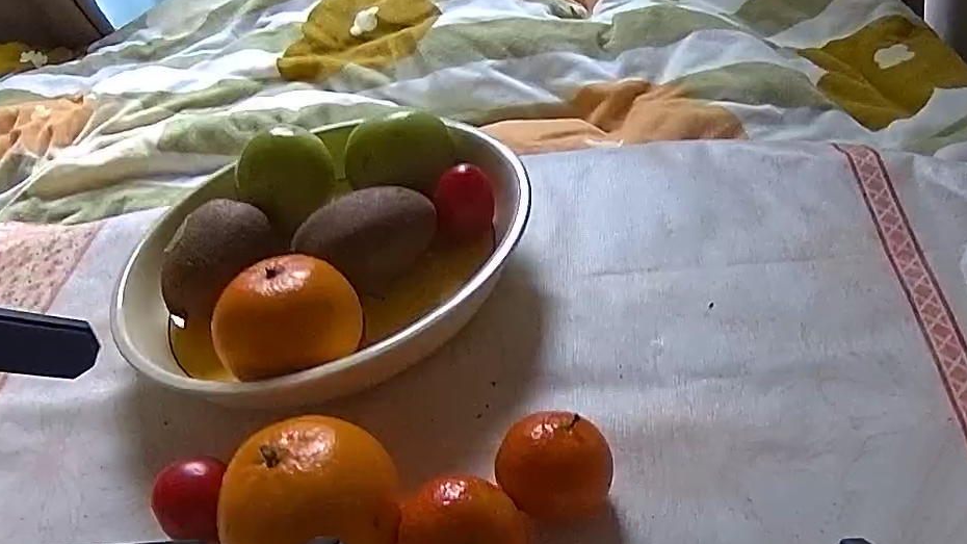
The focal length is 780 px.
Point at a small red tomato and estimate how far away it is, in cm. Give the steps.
Location: (466, 204)
Opposite edges: (457, 165), (470, 238)
Size in the image = √((470 - 457)² + (238 - 165)²) = 74 px
Actual size ≈ 3.4 cm
Depth = focal length × actual size / size in the image = 780 × 3.4 / 74 = 35.8 cm
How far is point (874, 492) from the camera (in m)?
0.247
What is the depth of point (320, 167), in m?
0.360
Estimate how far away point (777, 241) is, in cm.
34.5
